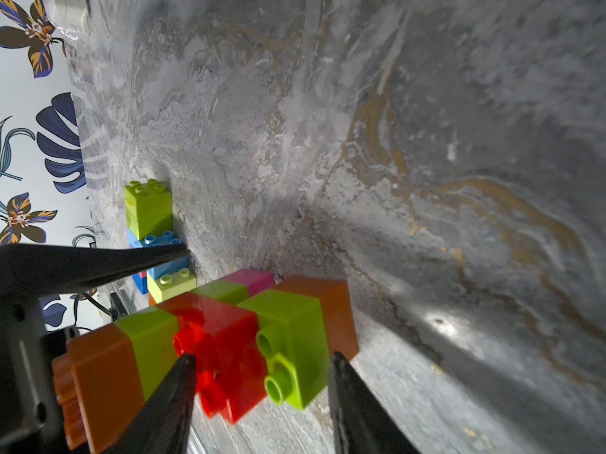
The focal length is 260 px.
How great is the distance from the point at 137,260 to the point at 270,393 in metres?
0.110

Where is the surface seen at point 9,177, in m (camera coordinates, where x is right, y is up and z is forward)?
(-0.599, 0.093, 0.449)

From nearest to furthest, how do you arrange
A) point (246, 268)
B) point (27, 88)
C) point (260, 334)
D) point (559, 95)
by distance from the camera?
1. point (559, 95)
2. point (260, 334)
3. point (246, 268)
4. point (27, 88)

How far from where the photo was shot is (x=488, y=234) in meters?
0.080

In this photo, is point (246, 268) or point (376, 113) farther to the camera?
point (246, 268)

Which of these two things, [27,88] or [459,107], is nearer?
[459,107]

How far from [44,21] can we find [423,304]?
731 millimetres

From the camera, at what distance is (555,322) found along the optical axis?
7.6 cm

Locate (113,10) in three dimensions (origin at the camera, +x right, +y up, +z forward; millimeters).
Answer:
(-175, 187, 214)

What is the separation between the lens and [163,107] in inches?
7.32

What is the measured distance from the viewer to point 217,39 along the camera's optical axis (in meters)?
0.133

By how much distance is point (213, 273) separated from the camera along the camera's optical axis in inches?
7.29

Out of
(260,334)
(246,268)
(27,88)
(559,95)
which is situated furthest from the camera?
(27,88)

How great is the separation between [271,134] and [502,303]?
101 millimetres

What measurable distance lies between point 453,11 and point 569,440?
10.7 cm

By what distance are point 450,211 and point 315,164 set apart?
0.165ft

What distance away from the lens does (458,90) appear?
3.02 inches

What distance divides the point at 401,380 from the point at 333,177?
0.076 m

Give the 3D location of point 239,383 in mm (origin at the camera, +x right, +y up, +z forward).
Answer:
(-22, -50, 90)

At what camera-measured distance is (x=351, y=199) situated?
10.3 centimetres

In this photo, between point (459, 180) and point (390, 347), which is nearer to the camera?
point (459, 180)

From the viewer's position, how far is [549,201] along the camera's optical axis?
0.071 metres

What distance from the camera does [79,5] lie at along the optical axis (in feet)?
0.882
